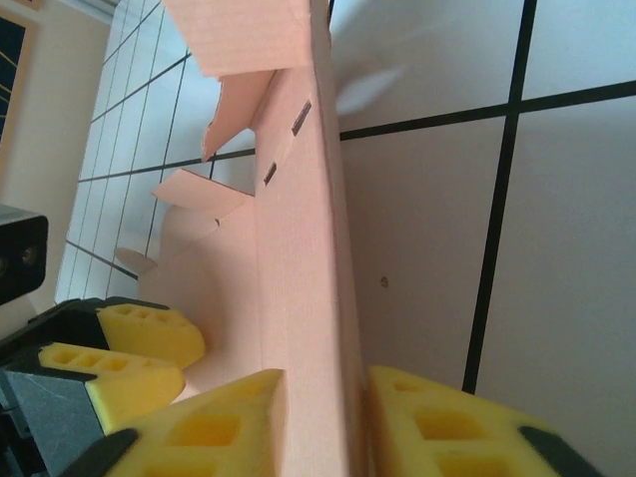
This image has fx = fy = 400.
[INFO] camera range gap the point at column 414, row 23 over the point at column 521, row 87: 1.4 inches
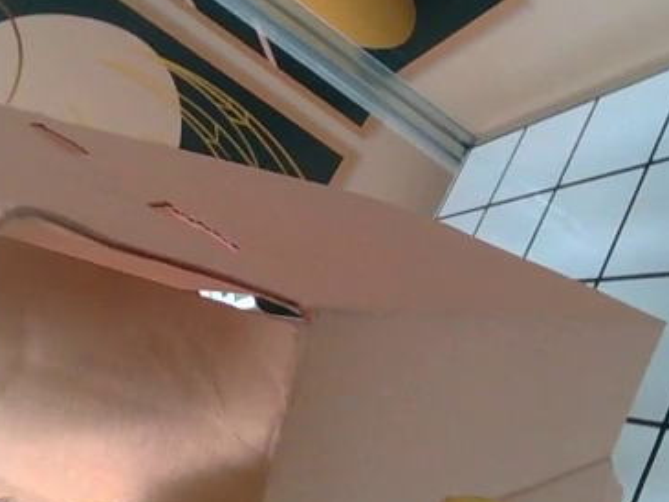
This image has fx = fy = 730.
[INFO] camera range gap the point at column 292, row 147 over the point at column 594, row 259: 12.3 inches
